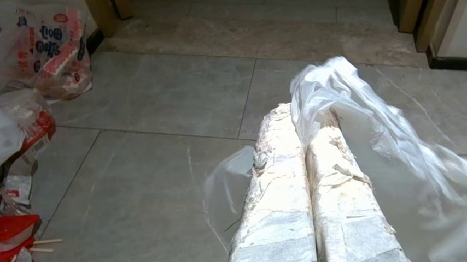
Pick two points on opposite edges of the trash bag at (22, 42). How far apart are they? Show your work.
True size ≈ 22.9 cm
Edge pixels: (20, 84), (24, 5)
Apparent size = √((24 - 20)² + (84 - 5)²) = 79 px
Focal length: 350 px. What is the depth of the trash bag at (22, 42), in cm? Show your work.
Distance = focal length · true size / apparent size = 350 · 22.9 / 79 = 101.5 cm
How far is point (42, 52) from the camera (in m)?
1.01
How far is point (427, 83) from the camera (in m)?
1.11
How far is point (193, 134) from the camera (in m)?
1.00
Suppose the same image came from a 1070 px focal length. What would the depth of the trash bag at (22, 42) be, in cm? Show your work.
Distance = focal length · true size / apparent size = 1070 · 22.9 / 79 = 310.2 cm
